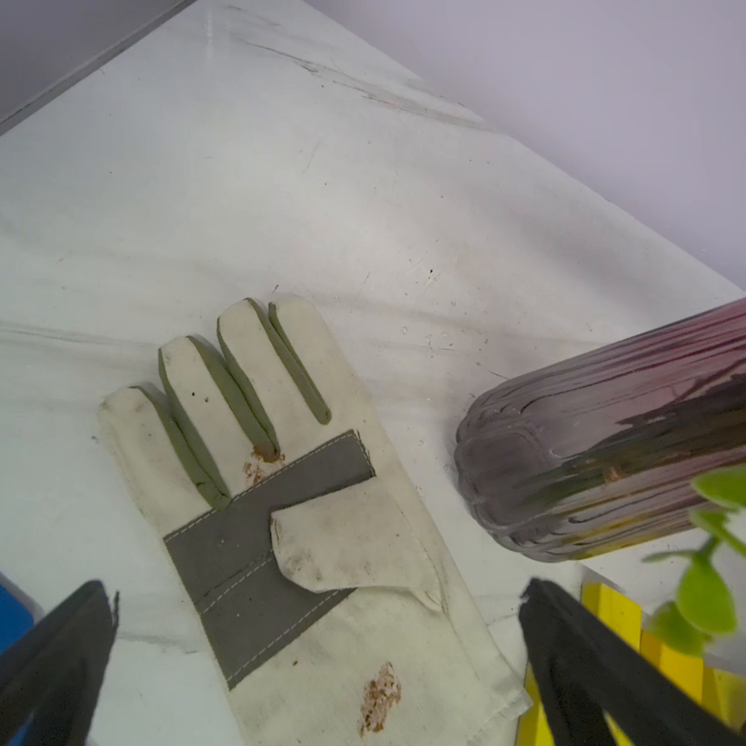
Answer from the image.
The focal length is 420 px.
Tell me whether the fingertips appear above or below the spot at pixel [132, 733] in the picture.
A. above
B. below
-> A.
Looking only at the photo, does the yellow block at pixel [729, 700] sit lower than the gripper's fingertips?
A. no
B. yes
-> B.
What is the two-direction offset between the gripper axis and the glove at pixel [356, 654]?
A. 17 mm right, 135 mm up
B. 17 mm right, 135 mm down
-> B.
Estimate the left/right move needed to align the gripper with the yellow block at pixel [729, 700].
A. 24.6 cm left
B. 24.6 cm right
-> B.
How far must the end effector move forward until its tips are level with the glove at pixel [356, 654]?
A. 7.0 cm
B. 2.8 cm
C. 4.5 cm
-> A.
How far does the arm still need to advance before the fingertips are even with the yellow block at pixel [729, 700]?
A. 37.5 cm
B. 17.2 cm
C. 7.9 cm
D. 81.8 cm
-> C.
